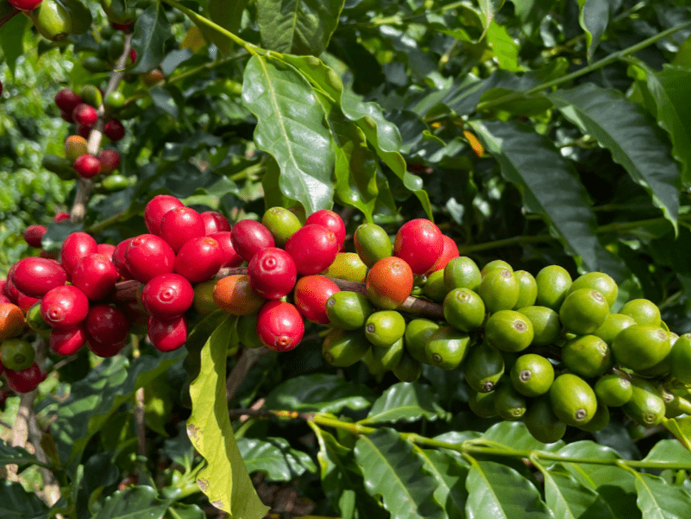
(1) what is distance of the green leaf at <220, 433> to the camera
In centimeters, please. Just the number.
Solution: 16.7
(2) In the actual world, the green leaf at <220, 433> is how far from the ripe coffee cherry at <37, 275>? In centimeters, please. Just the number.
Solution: 6.8
